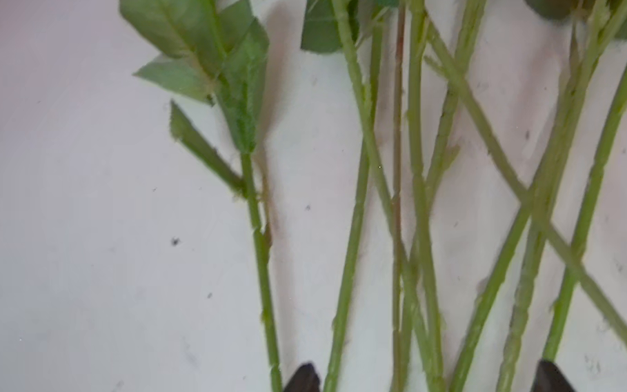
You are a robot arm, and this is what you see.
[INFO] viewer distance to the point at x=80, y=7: 32.6 centimeters
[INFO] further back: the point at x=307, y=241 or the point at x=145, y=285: the point at x=145, y=285
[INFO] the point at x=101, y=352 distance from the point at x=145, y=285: 3.9 centimeters
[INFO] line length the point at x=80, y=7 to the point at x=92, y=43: 3.0 centimeters
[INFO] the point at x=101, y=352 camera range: 28.1 centimeters
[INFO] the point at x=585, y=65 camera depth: 14.4 centimeters
